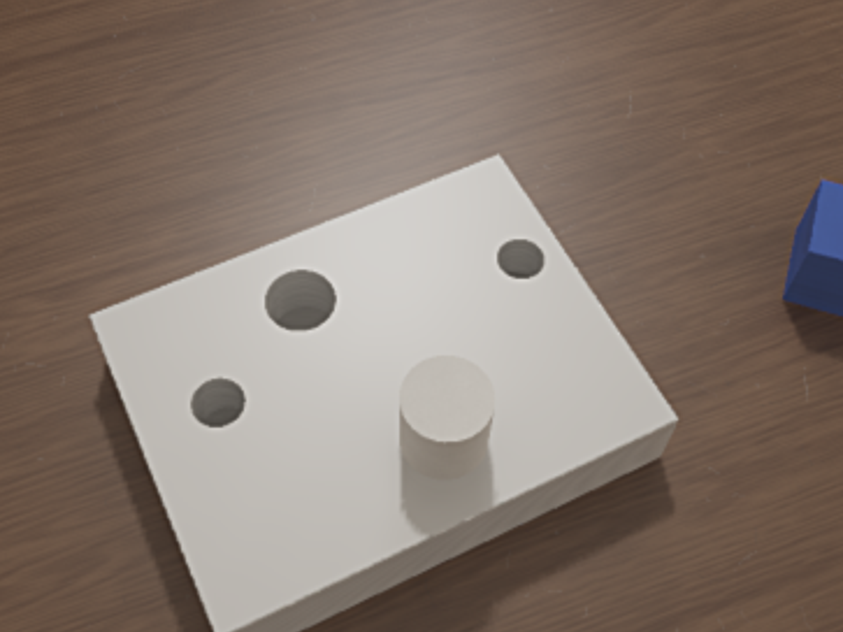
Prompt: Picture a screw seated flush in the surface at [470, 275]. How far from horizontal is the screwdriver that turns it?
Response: 90°

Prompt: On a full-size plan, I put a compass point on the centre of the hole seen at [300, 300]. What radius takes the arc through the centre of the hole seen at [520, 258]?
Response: 85mm

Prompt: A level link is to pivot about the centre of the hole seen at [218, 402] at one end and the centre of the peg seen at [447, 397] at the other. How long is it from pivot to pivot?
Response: 80mm

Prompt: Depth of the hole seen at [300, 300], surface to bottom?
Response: 28mm

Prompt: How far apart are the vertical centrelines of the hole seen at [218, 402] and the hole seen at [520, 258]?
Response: 125mm

